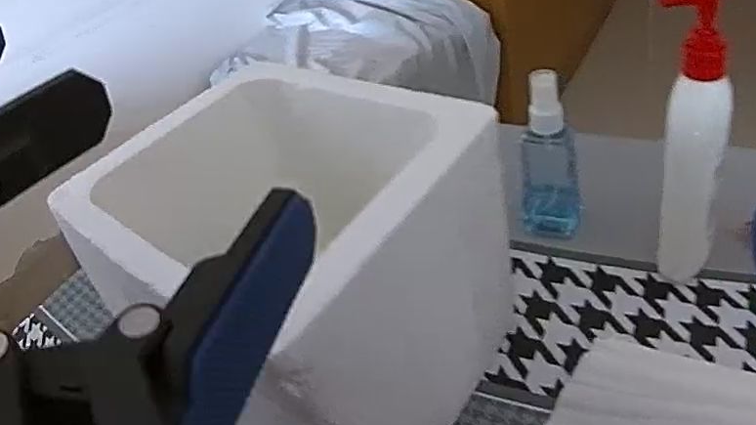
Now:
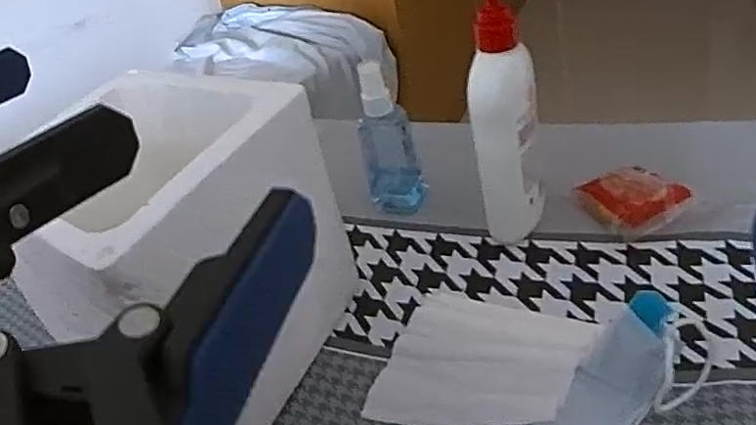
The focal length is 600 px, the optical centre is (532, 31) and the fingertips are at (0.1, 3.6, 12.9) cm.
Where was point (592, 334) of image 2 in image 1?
out of view
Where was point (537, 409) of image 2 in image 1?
out of view
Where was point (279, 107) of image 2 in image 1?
[465, 133]
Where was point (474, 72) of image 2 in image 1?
[677, 98]
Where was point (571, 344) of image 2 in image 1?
out of view
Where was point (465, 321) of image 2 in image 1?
[640, 371]
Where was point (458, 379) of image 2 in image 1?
out of view
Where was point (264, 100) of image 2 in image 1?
[449, 123]
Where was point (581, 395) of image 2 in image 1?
out of view
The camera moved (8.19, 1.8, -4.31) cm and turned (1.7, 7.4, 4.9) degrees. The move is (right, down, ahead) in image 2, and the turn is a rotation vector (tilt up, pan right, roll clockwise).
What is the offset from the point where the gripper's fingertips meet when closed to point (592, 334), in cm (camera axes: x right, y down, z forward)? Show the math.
In image 1: out of view, so can't triangulate
Depth ≈ 32.5 cm
Right of the camera ≈ 3.6 cm
Down from the camera ≈ 18.1 cm
Offset = (right, down, depth) - fingertips = (3.6, 18.1, 32.5) - (0.1, 3.6, 12.9) = (3.5, 14.5, 19.6) cm
Would the fingertips close on that exact spot? no
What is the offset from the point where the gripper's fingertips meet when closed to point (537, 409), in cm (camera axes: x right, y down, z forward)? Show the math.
In image 1: out of view, so can't triangulate
Depth ≈ 27.5 cm
Right of the camera ≈ 0.3 cm
Down from the camera ≈ 20.3 cm
Offset = (right, down, depth) - fingertips = (0.3, 20.3, 27.5) - (0.1, 3.6, 12.9) = (0.2, 16.7, 14.6) cm
Would the fingertips close on that exact spot? no
